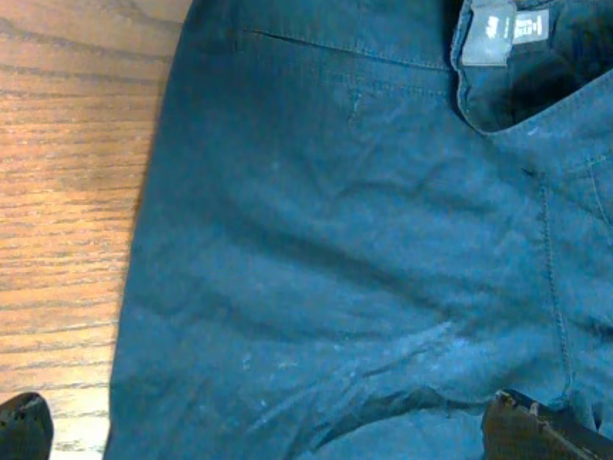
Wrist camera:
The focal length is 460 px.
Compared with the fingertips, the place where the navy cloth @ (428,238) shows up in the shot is higher.
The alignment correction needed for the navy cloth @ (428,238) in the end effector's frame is 10 centimeters to the right and 4 centimeters down.
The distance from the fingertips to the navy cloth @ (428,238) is 21 centimeters.
